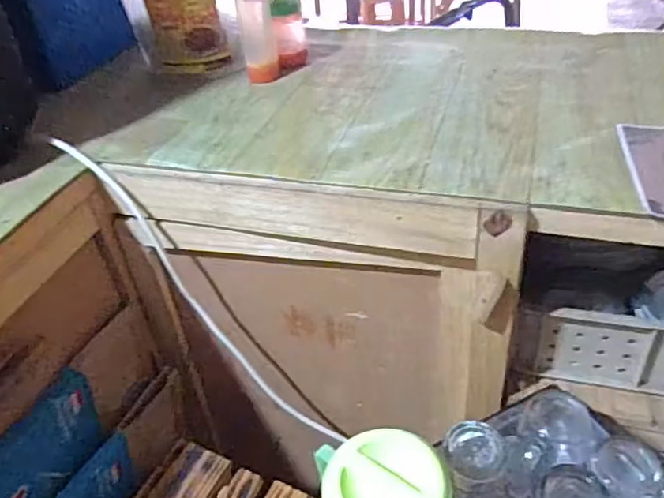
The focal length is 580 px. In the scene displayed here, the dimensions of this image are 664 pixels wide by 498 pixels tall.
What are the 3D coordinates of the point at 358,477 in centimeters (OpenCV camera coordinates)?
(2.4, 20.0, 51.3)

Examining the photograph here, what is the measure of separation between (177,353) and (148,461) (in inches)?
7.25

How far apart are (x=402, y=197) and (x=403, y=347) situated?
0.904 ft

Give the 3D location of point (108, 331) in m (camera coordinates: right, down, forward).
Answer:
(-0.344, 0.127, 0.901)

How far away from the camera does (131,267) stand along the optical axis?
92.4cm

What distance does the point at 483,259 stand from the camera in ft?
2.267

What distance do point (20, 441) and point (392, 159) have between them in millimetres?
580

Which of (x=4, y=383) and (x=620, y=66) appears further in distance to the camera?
(x=620, y=66)

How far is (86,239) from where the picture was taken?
2.745 feet

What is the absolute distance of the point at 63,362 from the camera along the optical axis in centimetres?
82.8

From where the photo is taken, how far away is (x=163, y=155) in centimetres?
81.9

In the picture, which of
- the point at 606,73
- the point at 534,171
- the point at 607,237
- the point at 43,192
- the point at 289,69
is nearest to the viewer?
the point at 607,237

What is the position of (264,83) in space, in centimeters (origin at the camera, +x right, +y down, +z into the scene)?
(-11.6, -28.5, 99.6)

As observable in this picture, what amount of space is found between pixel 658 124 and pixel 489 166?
10.54 inches

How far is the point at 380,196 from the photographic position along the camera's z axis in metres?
0.694

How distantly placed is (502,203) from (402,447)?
0.963ft

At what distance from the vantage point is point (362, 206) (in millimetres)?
700

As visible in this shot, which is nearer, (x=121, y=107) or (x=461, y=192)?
(x=461, y=192)

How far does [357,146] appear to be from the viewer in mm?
787

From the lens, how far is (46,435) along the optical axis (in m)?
0.760

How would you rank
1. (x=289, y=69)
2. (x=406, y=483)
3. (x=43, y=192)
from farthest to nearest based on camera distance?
1. (x=289, y=69)
2. (x=43, y=192)
3. (x=406, y=483)

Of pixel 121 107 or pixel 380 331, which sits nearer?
pixel 380 331

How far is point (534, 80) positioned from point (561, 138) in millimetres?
195
